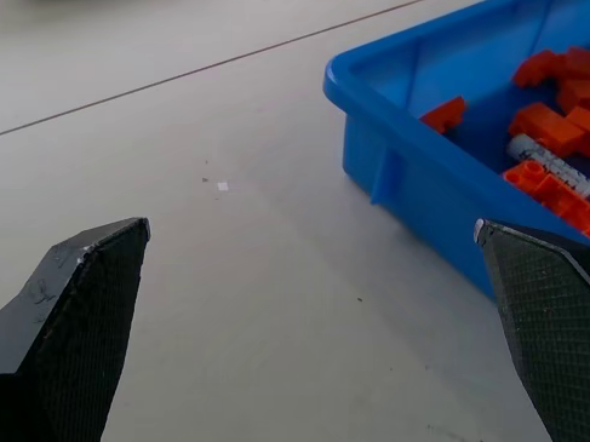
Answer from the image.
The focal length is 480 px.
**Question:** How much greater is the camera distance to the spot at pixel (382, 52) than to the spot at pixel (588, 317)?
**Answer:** 142 millimeters.

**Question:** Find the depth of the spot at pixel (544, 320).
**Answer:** 80 millimeters.

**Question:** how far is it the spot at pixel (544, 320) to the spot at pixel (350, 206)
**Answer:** 156 millimeters.

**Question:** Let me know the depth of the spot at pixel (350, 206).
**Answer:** 233 millimeters.

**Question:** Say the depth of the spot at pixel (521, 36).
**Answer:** 284 millimeters.

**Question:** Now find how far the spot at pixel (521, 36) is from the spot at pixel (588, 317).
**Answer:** 264 millimeters.

